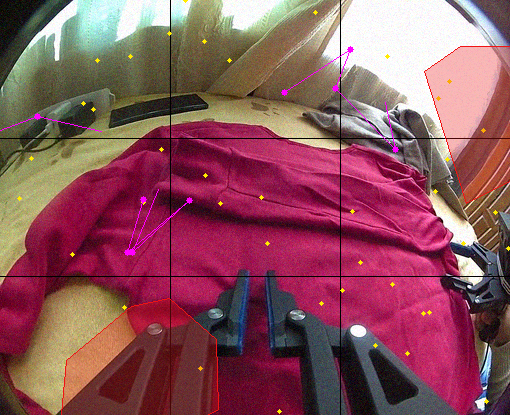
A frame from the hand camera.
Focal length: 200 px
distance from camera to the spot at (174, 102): 263 mm
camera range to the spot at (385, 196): 201 mm
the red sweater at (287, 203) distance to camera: 165 mm
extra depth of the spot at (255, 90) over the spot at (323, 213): 169 mm
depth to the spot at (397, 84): 344 mm
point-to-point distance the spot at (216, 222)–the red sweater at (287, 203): 61 mm
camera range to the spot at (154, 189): 137 mm
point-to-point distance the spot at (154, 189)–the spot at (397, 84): 648 mm
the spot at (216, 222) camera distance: 146 mm
